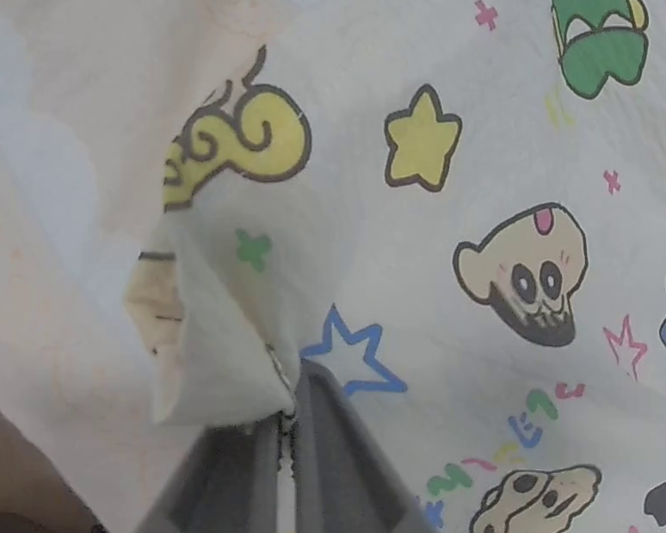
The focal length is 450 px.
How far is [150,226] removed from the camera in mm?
87

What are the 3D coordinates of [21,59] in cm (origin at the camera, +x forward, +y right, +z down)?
(7.3, -6.6, -4.0)

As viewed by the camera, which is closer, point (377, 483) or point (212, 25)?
point (377, 483)

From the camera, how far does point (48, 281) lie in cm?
8.2

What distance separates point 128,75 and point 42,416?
3.15 inches

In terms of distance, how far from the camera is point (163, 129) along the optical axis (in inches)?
3.42

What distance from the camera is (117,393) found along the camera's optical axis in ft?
0.293

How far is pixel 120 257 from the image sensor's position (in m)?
0.085

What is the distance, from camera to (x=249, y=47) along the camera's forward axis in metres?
0.092

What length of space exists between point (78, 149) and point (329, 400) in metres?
0.069

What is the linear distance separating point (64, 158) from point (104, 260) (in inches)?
0.89

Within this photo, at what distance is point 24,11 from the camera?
0.237 ft

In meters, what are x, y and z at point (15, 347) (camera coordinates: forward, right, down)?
(0.085, -0.067, 0.021)

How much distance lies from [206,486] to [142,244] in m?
0.047

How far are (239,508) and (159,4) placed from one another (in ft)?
0.327

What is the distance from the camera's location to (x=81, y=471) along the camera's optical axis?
3.80 inches

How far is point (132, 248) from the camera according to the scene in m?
0.086

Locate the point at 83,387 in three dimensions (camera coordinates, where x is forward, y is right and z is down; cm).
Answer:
(8.8, -5.1, 2.8)

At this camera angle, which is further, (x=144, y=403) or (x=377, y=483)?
(x=144, y=403)

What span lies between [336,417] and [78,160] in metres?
0.070
